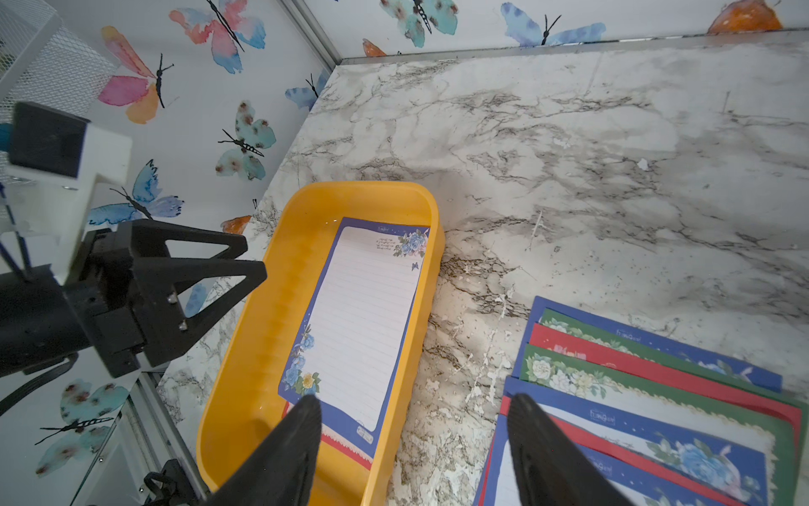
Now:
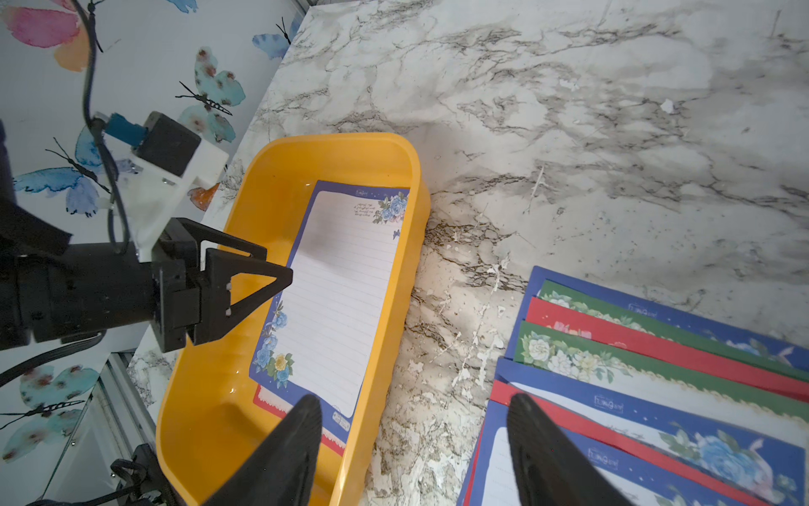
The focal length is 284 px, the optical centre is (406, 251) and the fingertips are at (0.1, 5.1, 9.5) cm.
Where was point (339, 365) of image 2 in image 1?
[363, 383]
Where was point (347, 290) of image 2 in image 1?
[370, 315]
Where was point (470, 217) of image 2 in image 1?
[480, 252]
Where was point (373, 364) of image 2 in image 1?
[398, 383]
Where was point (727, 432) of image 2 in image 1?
[701, 440]
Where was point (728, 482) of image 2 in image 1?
[704, 483]
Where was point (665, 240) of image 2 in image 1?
[645, 275]
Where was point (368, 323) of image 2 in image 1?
[389, 345]
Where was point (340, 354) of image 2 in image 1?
[364, 373]
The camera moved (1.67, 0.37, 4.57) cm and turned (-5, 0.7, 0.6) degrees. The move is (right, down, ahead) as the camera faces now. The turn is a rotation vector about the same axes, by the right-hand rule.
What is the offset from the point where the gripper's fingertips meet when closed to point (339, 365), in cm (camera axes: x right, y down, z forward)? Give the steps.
Same point in image 1: (363, 383)
Lens distortion: small
Corrected for the turn = (363, 383) rotated by (5, -0.7, -0.6) degrees = (362, 355)
Shift in x = 362 - 339 = 23 px
Pixels from centre = 362 - 406 = -44 px
Depth = (focal length * move right - pixels from centre * move ahead) / shift = (284 * 1.67 - (-44) * 4.57) / 23 = (474.28 - (-201.08)) / 23 = 675.36 / 23 = 29.4 cm
Right of the camera: about -6.9 cm
Down from the camera: about 11.0 cm
From the fingertips = (right, down, depth) - fingertips = (-6.9, 11.0, 29.4) - (0.1, 5.1, 9.5) = (-7.0, 5.9, 19.9) cm
Would closing now pinch that exact spot? no
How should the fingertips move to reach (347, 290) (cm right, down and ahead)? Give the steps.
Same point in image 1: (370, 315)
Lens distortion: small
Corrected for the turn = (370, 315) rotated by (5, -0.7, -0.6) degrees = (368, 290)
Shift in x = 368 - 347 = 21 px
Pixels from centre = 368 - 406 = -38 px
Depth = (focal length * move right - pixels from centre * move ahead) / shift = (284 * 1.67 - (-38) * 4.57) / 21 = (474.28 - (-173.66)) / 21 = 647.94 / 21 = 30.9 cm
Right of the camera: about -6.4 cm
Down from the camera: about 4.0 cm
From the fingertips = (right, down, depth) - fingertips = (-6.4, 4.0, 30.9) - (0.1, 5.1, 9.5) = (-6.5, -1.1, 21.4) cm
Would closing now pinch that exact spot? no
